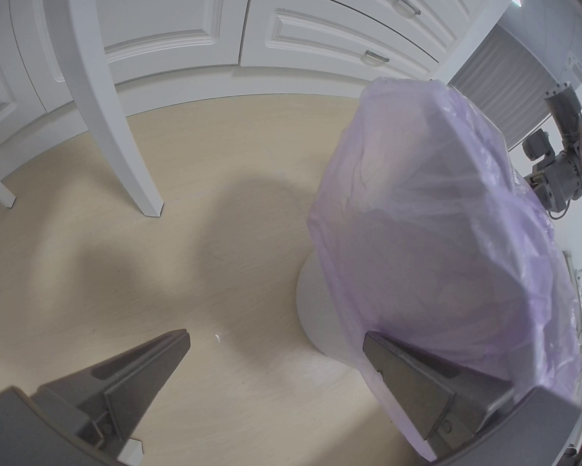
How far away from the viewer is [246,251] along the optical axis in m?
0.260

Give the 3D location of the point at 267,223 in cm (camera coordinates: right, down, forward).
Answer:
(-3.5, -1.5, 28.8)

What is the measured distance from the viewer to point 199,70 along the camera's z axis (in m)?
0.294

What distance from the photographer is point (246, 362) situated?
0.662 ft

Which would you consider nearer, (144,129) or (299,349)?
(299,349)

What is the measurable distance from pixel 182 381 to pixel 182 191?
264 mm

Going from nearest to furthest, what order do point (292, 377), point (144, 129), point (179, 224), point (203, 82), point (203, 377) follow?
1. point (203, 377)
2. point (292, 377)
3. point (179, 224)
4. point (144, 129)
5. point (203, 82)

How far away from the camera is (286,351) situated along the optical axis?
22.1 centimetres

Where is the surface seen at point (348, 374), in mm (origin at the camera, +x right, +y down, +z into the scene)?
(84, 200, 229)

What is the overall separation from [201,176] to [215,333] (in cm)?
23.7

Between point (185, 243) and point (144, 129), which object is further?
point (144, 129)

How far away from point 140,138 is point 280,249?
1.113 ft

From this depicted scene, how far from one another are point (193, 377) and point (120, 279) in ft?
0.513

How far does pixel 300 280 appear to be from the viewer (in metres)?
0.262

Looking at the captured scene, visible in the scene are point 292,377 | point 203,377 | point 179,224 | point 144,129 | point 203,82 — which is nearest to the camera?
point 203,377

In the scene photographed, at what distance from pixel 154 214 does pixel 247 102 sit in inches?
13.65

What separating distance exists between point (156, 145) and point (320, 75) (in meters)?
0.454

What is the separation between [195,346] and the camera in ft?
0.630

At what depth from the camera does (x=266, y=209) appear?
11.73 inches

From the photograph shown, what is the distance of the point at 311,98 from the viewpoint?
0.489m

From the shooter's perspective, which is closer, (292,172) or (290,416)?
(290,416)

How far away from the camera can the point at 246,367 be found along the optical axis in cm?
19.9

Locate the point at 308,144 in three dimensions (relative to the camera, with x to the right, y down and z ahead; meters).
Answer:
(0.038, -0.189, 0.393)
